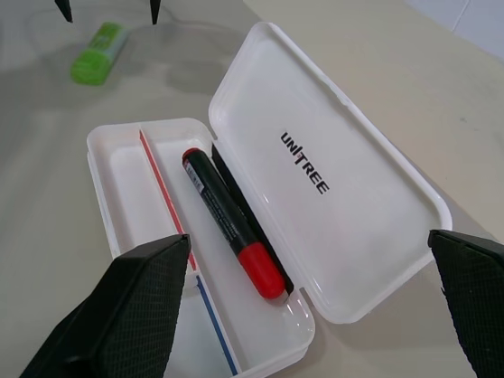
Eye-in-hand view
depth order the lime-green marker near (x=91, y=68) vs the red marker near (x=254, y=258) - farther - the lime-green marker
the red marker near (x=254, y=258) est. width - 15 mm
